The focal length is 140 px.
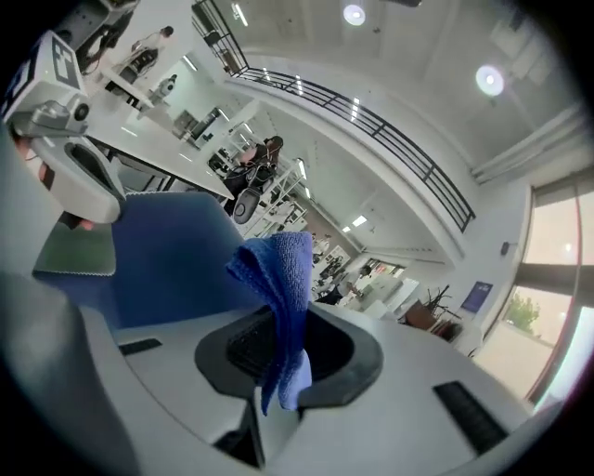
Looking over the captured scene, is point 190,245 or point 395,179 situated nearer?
point 190,245

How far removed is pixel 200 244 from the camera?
19.3cm

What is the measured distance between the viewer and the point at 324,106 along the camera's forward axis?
2.505 m

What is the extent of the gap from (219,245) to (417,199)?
277.4 centimetres

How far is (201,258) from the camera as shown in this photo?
7.28 inches

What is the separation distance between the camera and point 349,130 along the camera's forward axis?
2.062 meters

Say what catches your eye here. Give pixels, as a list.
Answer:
- cloth [283,307]

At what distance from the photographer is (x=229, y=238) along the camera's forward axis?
0.747 ft

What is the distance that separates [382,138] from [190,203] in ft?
11.029

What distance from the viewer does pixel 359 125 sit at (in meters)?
2.342

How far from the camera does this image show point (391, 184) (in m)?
1.975

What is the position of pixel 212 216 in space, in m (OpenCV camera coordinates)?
(-0.152, -0.035, 0.231)

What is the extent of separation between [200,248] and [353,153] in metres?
2.644

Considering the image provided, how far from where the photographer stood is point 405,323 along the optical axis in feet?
4.303

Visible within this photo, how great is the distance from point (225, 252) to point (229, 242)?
0.071 ft

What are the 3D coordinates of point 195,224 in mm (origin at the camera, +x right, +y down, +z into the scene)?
(-169, -18, 207)
